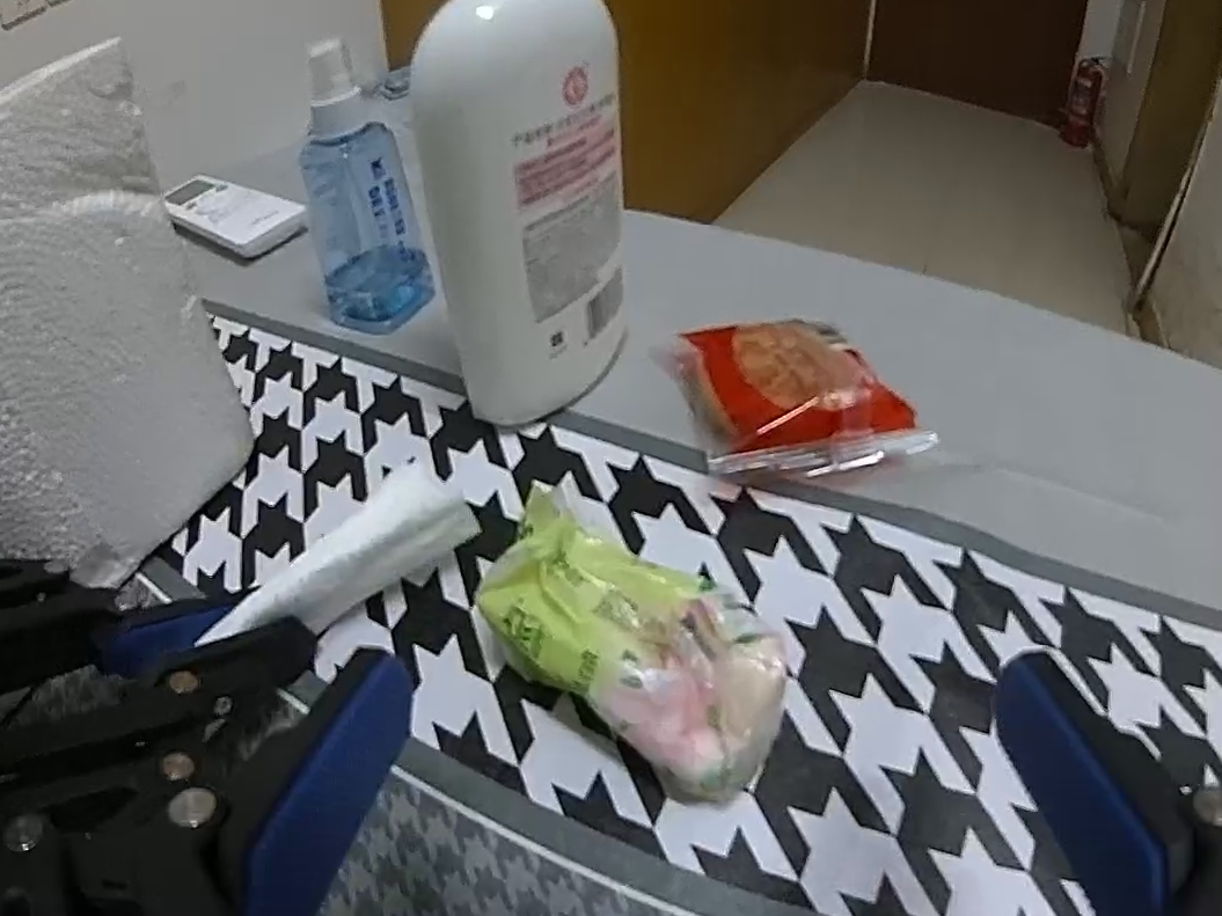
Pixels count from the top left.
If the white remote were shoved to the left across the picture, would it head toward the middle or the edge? the edge
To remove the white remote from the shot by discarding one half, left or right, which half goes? left
